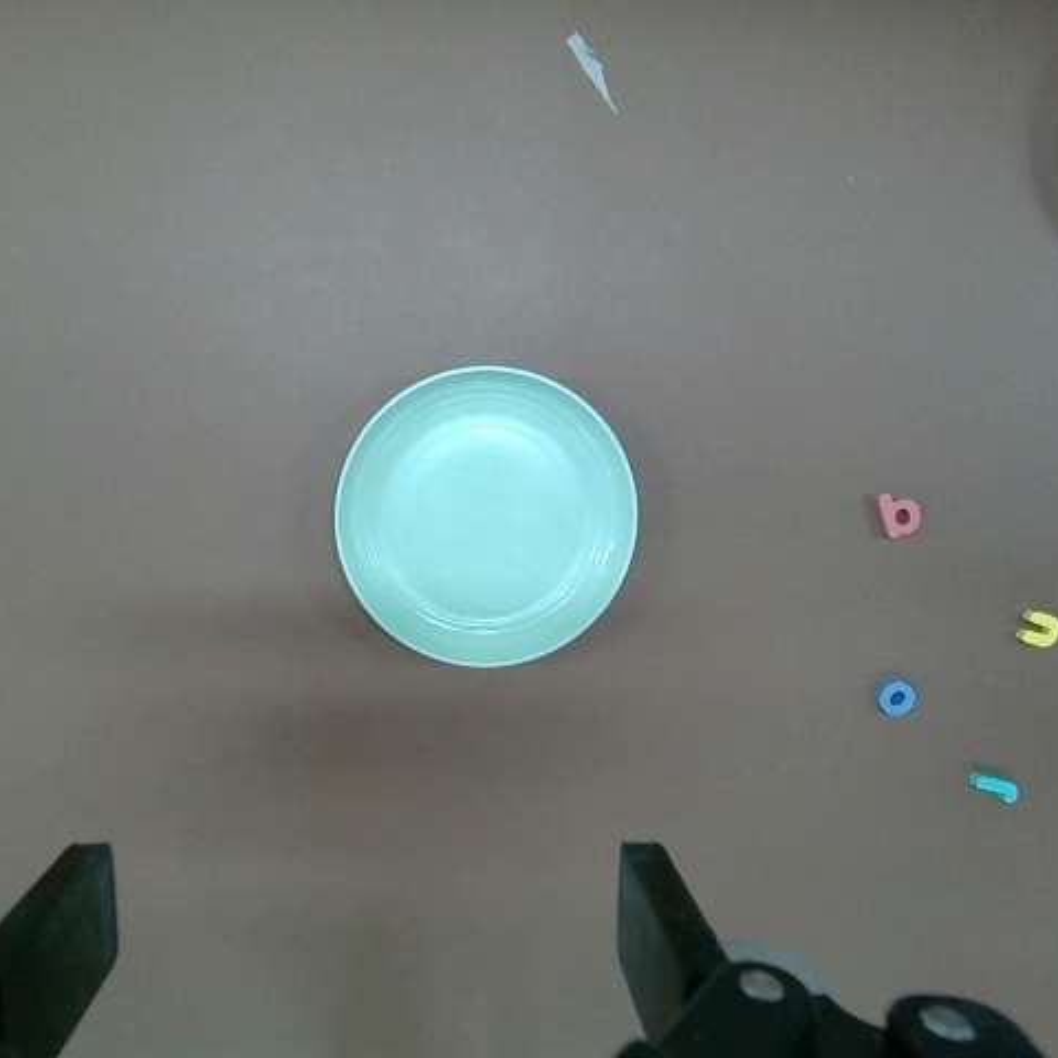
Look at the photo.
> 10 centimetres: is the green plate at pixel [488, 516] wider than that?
yes
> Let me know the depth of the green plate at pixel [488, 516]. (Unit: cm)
57.7
